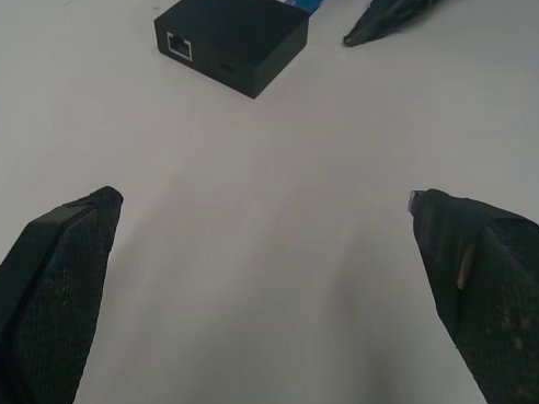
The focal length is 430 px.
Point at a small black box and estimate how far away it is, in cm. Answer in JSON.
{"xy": [231, 33], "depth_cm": 19.1}
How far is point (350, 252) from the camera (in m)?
0.14
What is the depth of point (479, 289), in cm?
7.3
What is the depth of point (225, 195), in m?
0.16
